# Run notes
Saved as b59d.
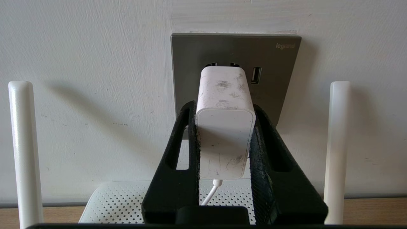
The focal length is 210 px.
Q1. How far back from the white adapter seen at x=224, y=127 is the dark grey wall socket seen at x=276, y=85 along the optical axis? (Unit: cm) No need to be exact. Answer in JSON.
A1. {"answer_cm": 5}

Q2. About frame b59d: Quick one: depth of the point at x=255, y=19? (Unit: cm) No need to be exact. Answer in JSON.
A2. {"answer_cm": 14}

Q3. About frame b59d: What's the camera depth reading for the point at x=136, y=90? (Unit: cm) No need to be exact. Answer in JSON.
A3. {"answer_cm": 16}

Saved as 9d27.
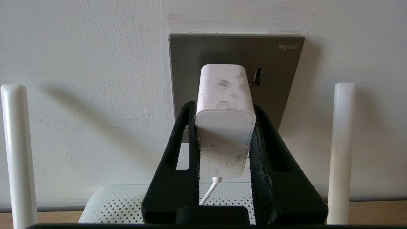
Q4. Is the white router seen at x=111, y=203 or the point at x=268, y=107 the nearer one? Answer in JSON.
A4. {"answer": "point at x=268, y=107"}

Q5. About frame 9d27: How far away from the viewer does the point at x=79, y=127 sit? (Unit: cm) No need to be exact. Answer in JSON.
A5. {"answer_cm": 17}

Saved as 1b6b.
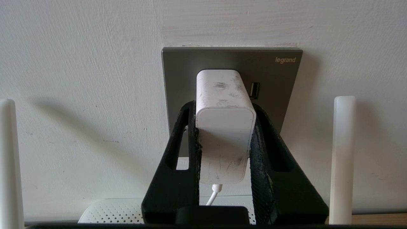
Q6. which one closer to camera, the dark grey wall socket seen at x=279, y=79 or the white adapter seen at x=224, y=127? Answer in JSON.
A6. {"answer": "white adapter"}

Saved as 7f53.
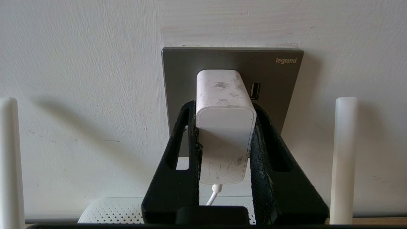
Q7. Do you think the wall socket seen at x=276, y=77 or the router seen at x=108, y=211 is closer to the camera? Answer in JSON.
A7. {"answer": "wall socket"}

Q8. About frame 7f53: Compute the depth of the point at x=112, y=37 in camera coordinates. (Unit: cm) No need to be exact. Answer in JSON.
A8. {"answer_cm": 13}

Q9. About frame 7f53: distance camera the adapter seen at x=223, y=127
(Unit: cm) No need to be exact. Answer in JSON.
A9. {"answer_cm": 10}

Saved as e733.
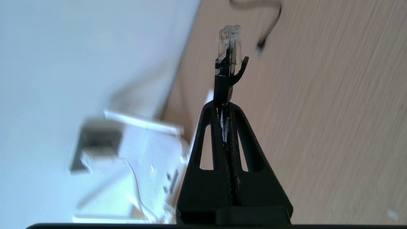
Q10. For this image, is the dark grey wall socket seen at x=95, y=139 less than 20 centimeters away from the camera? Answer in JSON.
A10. {"answer": false}

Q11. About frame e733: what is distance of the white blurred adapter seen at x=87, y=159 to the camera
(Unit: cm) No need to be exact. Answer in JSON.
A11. {"answer_cm": 38}

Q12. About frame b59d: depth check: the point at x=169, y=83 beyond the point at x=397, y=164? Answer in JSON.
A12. {"answer": false}

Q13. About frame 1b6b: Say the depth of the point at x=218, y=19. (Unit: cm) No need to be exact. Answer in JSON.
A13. {"answer_cm": 12}

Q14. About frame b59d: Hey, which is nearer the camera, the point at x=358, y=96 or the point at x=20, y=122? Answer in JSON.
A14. {"answer": "point at x=20, y=122"}

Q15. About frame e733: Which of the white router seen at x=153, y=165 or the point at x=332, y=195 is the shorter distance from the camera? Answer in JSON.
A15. {"answer": "point at x=332, y=195"}

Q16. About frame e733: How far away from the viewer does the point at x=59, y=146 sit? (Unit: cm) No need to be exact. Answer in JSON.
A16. {"answer_cm": 36}

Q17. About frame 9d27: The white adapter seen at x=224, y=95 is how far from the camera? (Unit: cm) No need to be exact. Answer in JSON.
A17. {"answer_cm": 11}

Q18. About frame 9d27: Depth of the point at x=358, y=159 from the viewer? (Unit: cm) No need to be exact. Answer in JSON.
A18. {"answer_cm": 22}

